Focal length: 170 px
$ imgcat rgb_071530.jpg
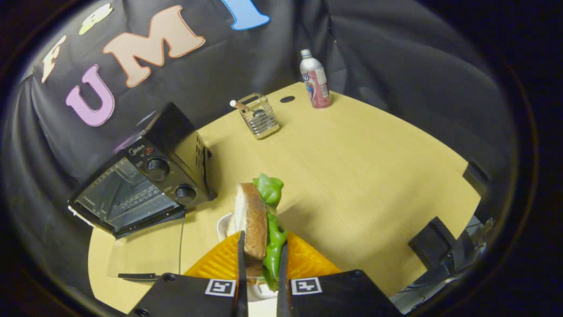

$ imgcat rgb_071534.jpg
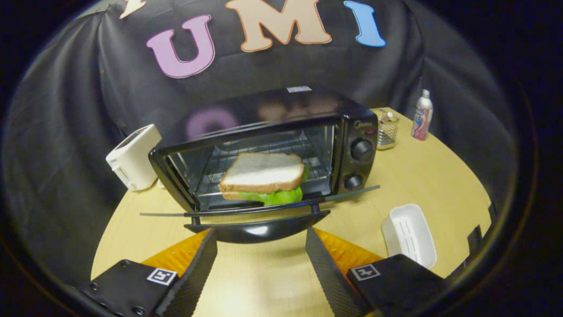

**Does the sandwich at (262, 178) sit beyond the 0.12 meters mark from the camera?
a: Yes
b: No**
a: Yes

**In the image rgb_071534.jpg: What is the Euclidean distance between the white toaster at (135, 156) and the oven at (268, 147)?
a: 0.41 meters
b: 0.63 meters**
a: 0.41 meters

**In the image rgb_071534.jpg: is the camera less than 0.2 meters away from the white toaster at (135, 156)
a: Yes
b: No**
b: No

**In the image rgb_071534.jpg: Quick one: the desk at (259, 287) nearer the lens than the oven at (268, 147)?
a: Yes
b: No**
a: Yes

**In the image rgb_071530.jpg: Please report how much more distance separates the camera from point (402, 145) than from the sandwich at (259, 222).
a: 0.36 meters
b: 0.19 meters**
b: 0.19 meters

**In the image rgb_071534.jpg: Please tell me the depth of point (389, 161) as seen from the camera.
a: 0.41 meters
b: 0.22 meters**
a: 0.41 meters

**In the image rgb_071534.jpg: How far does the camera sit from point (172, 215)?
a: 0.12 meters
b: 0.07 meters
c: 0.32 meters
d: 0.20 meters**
c: 0.32 meters

